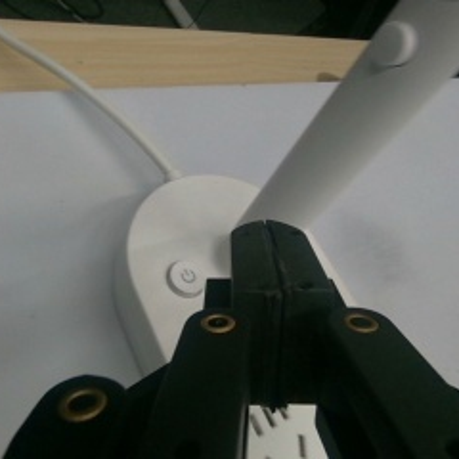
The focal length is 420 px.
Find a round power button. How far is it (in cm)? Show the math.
Position in the image: (184, 278)
Edge pixels: (174, 291), (196, 269)
Apparent span = √((196 - 174)² + (291 - 269)²) = 31 px
True span ≈ 1.3 cm
Depth = focal length · true span / apparent span = 420 · 1.3 / 31 = 17.6 cm
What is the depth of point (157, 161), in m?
0.22
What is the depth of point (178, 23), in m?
1.55
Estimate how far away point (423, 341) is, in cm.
24.5
